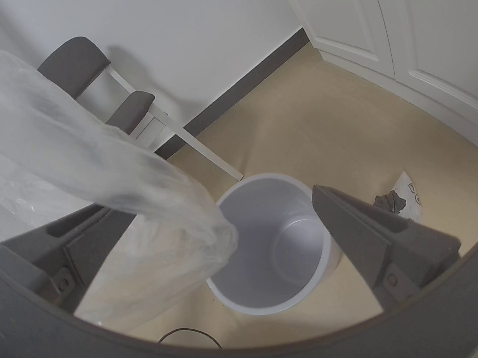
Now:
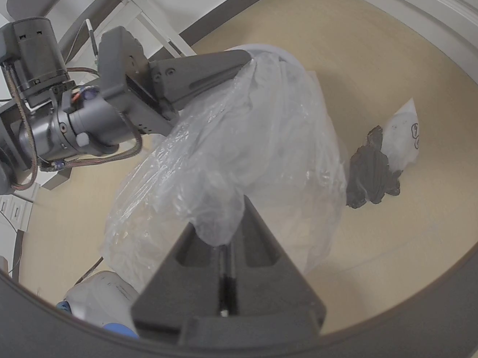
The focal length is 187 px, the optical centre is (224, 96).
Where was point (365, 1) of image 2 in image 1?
[360, 77]
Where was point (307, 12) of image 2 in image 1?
[309, 94]
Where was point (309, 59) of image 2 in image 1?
[318, 146]
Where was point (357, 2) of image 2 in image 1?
[353, 79]
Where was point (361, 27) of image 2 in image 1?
[360, 107]
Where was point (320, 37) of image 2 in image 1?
[324, 122]
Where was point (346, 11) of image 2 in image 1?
[345, 90]
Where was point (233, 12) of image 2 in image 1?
[239, 96]
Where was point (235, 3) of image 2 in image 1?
[241, 87]
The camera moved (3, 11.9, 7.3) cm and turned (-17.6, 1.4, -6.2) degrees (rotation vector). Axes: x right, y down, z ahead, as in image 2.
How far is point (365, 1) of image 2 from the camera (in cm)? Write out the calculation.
Same point in image 1: (360, 77)
Lens distortion: too large to triangulate
Estimated depth ≈ 48.2 cm
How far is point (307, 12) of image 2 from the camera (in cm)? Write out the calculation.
Same point in image 1: (309, 94)
Lens distortion: too large to triangulate
Estimated depth ≈ 61.3 cm
